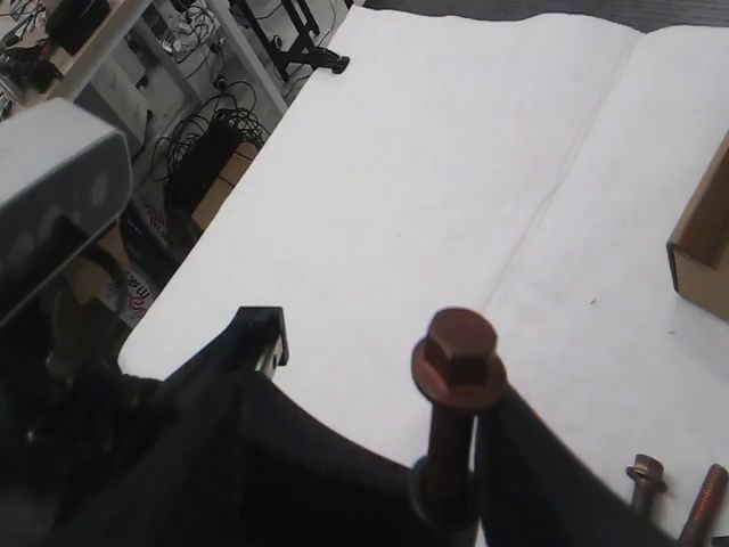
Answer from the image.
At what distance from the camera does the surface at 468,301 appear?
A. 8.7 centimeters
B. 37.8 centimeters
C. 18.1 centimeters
B
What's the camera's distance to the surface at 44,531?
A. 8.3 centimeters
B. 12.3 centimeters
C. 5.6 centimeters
B
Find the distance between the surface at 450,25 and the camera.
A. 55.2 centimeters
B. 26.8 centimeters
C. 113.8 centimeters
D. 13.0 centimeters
A
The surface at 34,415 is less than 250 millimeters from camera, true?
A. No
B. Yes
B
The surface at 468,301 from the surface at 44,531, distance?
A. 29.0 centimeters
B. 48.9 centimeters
A
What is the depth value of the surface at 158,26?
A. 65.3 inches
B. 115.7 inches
A
